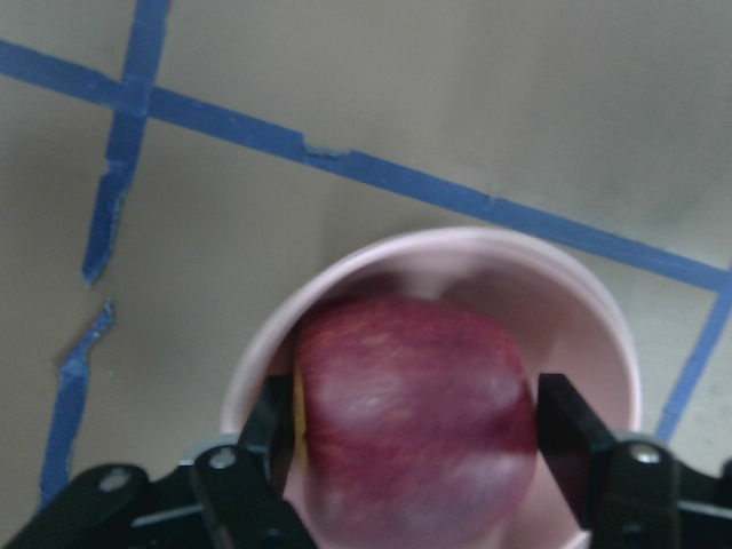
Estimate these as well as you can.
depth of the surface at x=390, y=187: 7.5 inches
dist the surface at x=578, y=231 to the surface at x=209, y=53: 5.8 inches
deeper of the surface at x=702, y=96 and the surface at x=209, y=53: the surface at x=702, y=96
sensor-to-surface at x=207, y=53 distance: 6.7 inches
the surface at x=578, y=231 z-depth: 8.2 inches
